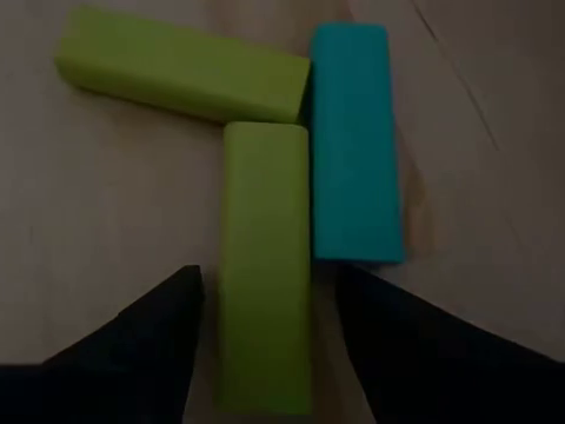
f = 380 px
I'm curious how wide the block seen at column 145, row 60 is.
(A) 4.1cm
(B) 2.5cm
B

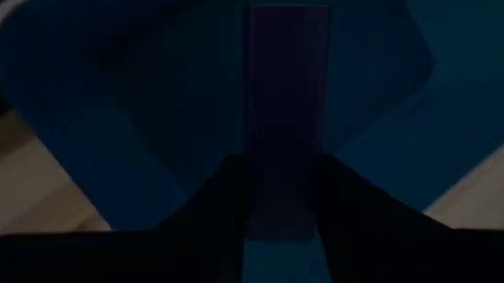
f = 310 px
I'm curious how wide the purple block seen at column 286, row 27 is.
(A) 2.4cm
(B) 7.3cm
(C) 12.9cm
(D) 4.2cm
A

